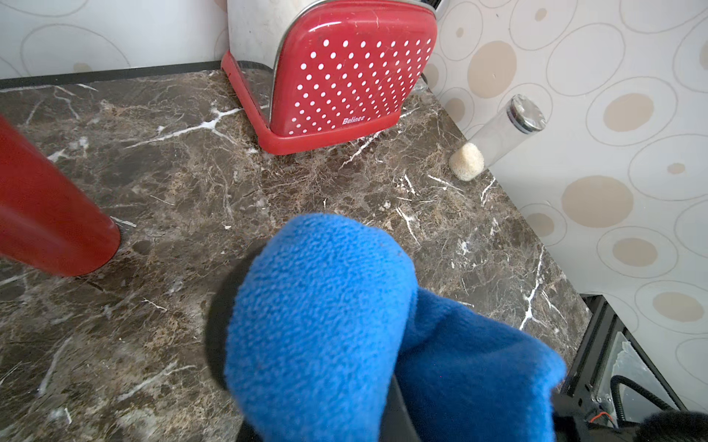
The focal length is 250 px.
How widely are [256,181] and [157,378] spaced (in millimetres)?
231

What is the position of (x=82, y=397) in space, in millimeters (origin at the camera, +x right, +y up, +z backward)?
(-234, -145, -215)

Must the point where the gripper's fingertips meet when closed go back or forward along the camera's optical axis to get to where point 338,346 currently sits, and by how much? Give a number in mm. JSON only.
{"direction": "back", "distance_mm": 40}

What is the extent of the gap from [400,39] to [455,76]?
1.292 ft

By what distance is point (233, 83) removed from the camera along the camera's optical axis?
0.362 meters

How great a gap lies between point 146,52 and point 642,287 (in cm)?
96.3

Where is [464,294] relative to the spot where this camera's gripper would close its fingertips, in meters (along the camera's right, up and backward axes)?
(0.187, -0.064, -0.315)

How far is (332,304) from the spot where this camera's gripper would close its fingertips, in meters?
0.048

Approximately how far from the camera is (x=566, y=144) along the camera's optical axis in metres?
0.503

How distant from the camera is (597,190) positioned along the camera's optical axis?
1.614 feet

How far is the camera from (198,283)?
27.9 centimetres

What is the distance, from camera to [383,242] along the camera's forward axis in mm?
76

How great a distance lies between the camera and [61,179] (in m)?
0.182

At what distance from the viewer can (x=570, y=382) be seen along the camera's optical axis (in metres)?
0.424

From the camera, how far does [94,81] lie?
0.320m

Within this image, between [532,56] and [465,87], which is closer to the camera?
[532,56]

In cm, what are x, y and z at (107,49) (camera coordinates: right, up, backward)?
(-33.5, 22.0, -34.1)

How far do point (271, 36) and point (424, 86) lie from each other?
0.447 meters

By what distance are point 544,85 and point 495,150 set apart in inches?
7.17

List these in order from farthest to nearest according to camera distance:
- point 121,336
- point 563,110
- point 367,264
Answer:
point 563,110 → point 121,336 → point 367,264

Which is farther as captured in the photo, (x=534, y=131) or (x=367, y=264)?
(x=534, y=131)

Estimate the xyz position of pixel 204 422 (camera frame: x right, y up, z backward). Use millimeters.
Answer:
(-141, -182, -238)

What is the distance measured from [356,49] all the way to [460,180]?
34.1 cm

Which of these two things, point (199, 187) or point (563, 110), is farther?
point (563, 110)

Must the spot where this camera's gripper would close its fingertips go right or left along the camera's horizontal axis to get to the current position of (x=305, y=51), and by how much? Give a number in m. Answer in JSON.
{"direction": "left", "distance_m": 0.047}

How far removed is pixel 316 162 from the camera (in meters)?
0.400

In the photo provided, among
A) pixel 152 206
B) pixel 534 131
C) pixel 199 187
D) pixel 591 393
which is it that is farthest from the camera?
pixel 591 393
